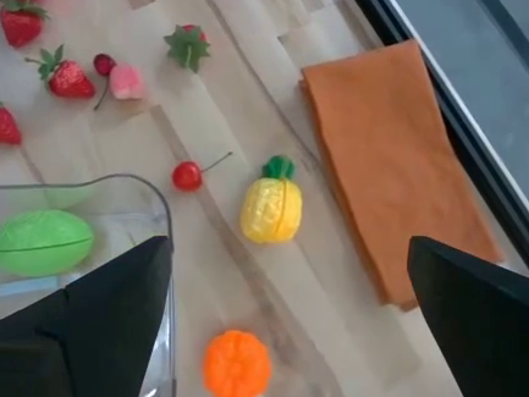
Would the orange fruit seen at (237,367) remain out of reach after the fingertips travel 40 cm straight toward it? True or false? False
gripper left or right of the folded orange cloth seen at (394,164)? left
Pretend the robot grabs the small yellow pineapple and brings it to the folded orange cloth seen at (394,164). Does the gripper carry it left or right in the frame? right
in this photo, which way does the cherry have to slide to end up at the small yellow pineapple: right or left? right
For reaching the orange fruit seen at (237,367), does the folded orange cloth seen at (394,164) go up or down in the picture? down
